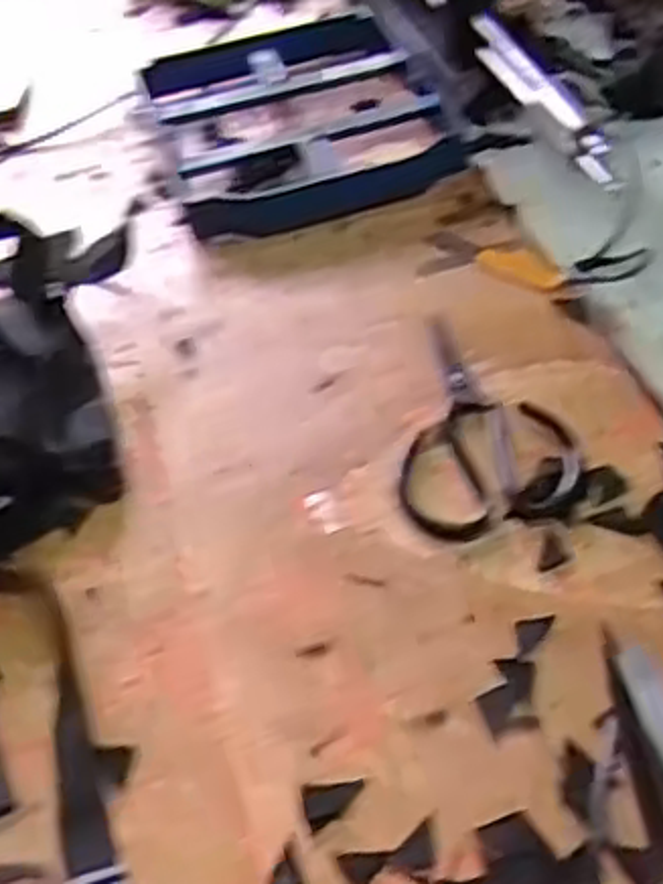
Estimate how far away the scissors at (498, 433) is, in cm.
67.5
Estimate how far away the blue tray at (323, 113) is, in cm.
90.0
